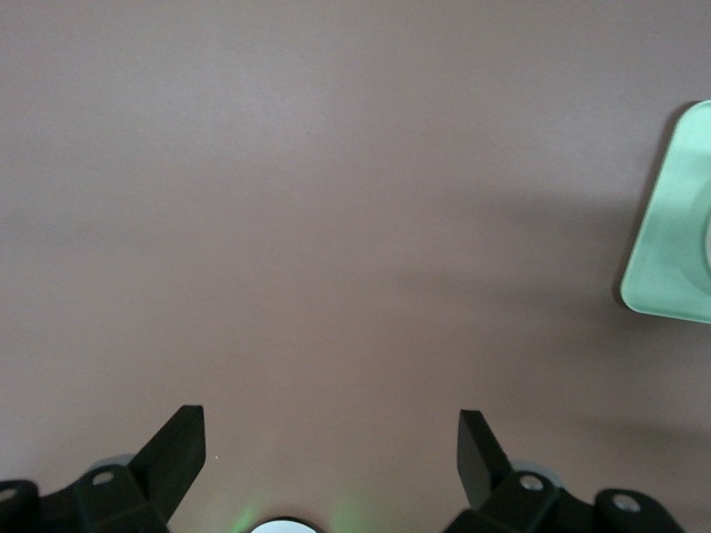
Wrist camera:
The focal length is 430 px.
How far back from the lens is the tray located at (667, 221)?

I'd say 53.7 cm.

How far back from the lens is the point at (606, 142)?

I'd say 52.0 cm.

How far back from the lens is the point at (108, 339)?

I'd say 62.9 cm.

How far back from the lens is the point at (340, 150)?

I'd say 54.0 cm.

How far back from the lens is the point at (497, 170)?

I'd say 53.6 cm.

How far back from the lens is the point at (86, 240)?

I'd say 58.9 cm.

